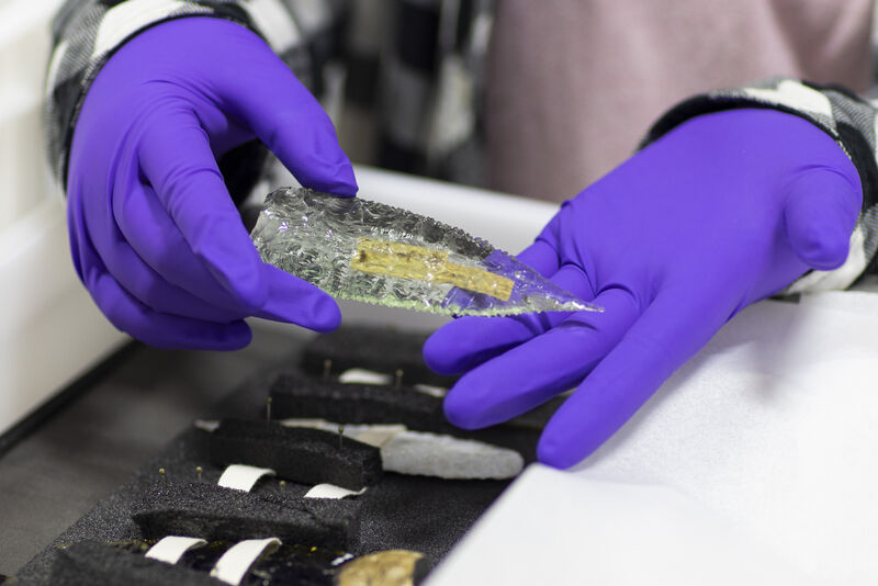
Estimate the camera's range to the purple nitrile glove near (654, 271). 39.8 cm
